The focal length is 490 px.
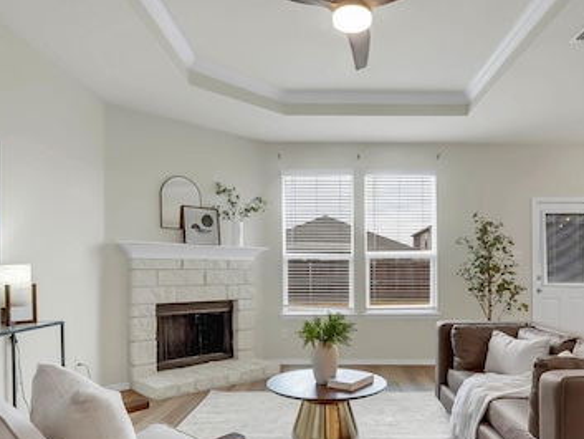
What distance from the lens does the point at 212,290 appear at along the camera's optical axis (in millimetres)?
5384

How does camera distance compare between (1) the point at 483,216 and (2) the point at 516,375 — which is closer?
(2) the point at 516,375

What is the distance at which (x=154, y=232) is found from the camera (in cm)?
514

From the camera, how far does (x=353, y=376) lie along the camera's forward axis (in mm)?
2922

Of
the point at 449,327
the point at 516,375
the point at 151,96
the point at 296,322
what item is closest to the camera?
the point at 516,375

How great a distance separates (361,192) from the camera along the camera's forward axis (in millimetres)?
6050

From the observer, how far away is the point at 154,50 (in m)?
3.82

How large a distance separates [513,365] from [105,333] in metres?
3.63

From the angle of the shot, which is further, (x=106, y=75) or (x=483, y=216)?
(x=483, y=216)

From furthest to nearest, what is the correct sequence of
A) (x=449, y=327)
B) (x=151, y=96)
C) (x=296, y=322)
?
1. (x=296, y=322)
2. (x=151, y=96)
3. (x=449, y=327)

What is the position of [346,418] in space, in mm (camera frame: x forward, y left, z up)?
(2761, -323, -1167)

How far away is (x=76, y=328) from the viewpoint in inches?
170

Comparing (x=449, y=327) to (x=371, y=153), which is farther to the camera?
(x=371, y=153)

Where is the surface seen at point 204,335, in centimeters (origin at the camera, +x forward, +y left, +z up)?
(548, 96, -131)

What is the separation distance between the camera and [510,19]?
3554 millimetres

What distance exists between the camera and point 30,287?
335 cm

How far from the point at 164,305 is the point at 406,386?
2.59 metres

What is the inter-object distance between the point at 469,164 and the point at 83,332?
4.66 m

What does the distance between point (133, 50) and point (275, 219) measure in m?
2.72

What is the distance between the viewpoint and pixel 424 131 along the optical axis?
557 cm

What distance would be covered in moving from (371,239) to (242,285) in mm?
1689

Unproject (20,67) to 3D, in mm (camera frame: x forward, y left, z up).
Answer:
(3754, 1883, 1042)

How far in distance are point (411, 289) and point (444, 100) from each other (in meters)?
2.26
